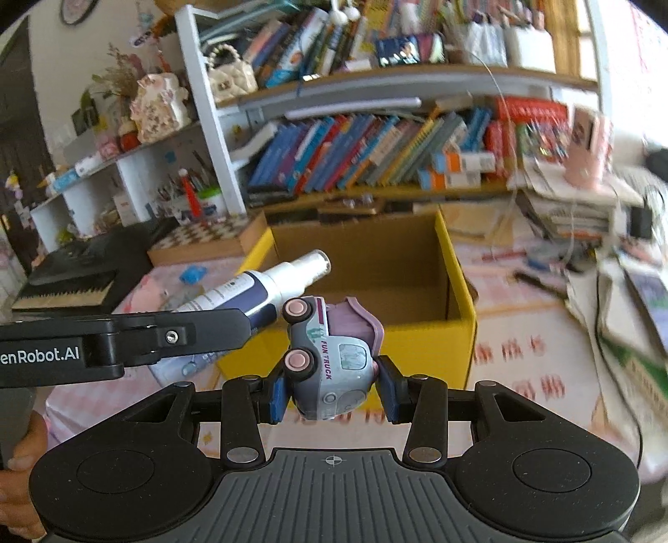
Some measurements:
Question: If you measured straight from the piano keyboard at (67,283) to the bookshelf at (375,158) with a ruler, what would you get? No need to be exact.
Answer: about 1018 mm

Question: whats closer to the camera the pink cup at (586,145) or the chessboard case at (208,237)
Answer: the pink cup

Question: The pink cup at (586,145) to the small grey-blue toy truck at (329,355), how far? No need to be exact.
Answer: about 622 mm

Question: How far does the small grey-blue toy truck at (329,355) lie from the point of view of this shot? No need to be exact.
Answer: about 120 mm

Question: So how far is the chessboard case at (208,237) from the surface at (343,383)? No need to be exact.
Answer: about 630 mm

Question: camera to the piano keyboard at (67,283) distance pls
No need to be exact.
Answer: about 737 mm

